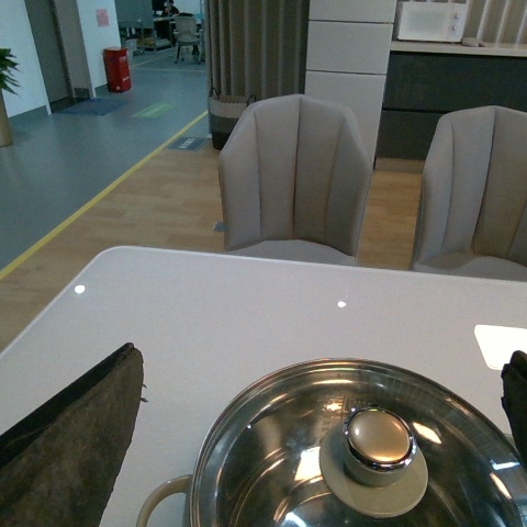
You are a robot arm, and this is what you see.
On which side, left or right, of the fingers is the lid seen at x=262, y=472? left
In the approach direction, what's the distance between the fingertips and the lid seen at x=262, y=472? 152 millimetres
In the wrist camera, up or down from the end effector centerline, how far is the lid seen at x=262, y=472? 257 millimetres down
